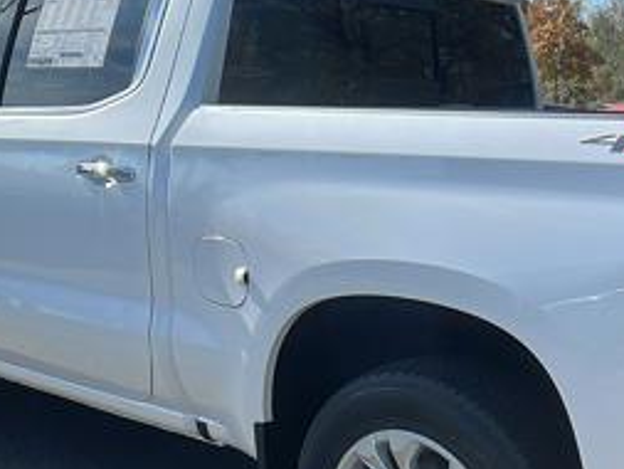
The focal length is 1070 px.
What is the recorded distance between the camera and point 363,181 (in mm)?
2632

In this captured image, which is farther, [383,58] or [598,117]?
[383,58]

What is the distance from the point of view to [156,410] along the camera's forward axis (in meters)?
3.32

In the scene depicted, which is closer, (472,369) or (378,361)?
(472,369)

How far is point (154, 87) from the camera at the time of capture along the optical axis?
127 inches

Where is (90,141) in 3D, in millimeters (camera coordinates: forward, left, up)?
(3354, 665, 276)

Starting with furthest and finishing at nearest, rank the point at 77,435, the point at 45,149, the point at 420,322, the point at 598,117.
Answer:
1. the point at 77,435
2. the point at 45,149
3. the point at 420,322
4. the point at 598,117

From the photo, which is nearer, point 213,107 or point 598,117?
point 598,117

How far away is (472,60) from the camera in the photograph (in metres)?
4.13

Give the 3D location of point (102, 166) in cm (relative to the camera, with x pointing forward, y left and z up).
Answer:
(330, 62, 20)

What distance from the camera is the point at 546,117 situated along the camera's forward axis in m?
2.35

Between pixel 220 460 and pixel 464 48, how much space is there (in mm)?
1950

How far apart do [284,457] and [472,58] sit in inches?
72.1

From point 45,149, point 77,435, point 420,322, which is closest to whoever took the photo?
point 420,322

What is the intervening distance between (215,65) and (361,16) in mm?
689

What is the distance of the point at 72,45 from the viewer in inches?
144

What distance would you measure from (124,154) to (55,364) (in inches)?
33.1

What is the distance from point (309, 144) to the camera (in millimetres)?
2760

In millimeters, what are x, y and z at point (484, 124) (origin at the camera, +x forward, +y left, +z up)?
(2440, -395, 250)

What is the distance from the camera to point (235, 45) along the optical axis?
10.7 feet

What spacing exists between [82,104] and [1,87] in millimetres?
518

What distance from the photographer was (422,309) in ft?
8.72

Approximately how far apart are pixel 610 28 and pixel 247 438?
5296 centimetres
